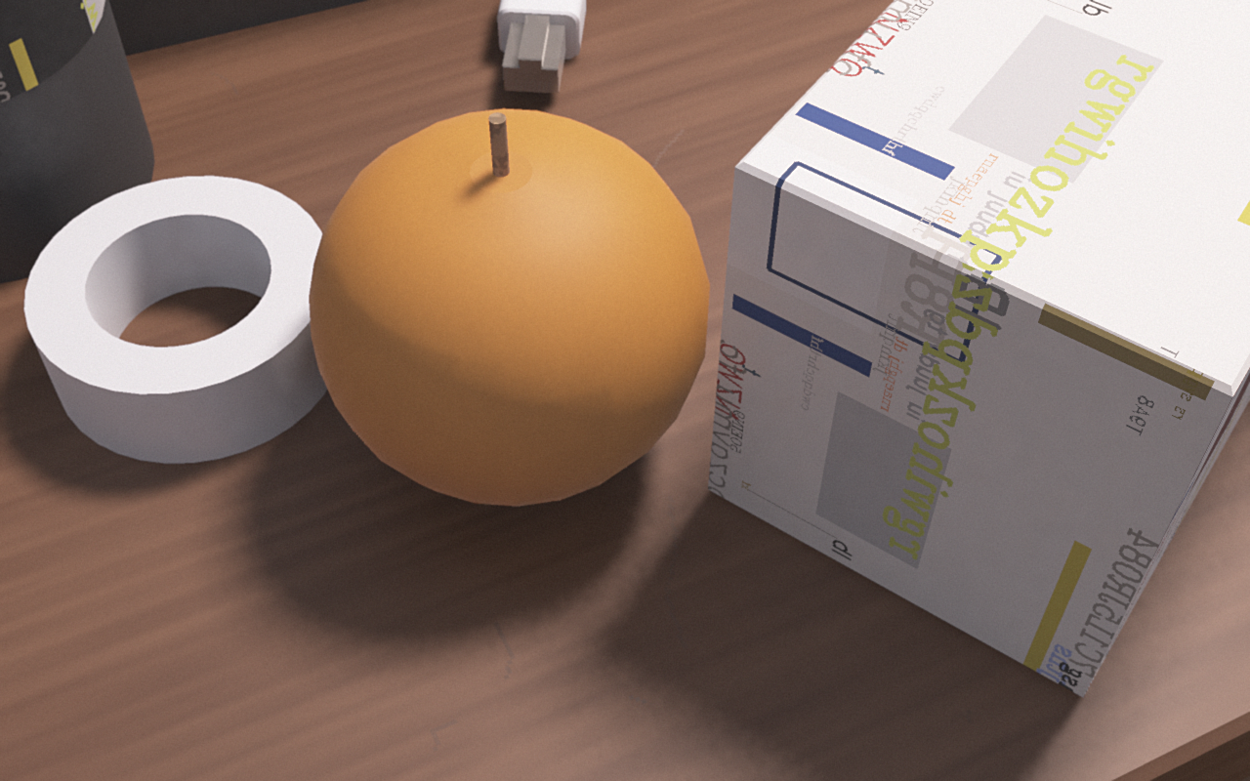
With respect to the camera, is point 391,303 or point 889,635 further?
point 889,635

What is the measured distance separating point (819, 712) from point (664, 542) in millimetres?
39

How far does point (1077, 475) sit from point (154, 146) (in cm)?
20.3

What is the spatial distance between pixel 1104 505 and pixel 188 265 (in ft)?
0.561

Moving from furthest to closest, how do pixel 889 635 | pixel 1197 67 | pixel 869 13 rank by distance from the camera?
pixel 869 13 → pixel 889 635 → pixel 1197 67

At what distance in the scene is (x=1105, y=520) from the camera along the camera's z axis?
206 millimetres

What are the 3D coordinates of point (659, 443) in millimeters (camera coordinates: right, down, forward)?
(6, 9, 267)

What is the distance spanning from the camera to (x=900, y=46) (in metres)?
0.219

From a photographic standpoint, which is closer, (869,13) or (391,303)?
(391,303)

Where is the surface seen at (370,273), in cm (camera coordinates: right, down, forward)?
(-3.7, -1.7, 22.2)

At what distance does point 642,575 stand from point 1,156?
0.444 ft

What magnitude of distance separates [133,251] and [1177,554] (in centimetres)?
19.0

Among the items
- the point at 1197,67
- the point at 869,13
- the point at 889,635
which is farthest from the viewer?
the point at 869,13

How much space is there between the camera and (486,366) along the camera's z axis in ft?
0.713

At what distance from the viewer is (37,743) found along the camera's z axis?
23.0cm

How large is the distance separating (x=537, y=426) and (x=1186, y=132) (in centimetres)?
9.9

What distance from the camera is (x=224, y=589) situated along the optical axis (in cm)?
24.8

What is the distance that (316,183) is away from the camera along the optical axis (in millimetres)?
309

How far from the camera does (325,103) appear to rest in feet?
1.064

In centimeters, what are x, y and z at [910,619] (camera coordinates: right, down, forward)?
(4.6, 3.7, 24.5)

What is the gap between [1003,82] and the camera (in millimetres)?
214

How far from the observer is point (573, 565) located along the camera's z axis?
25.1 cm
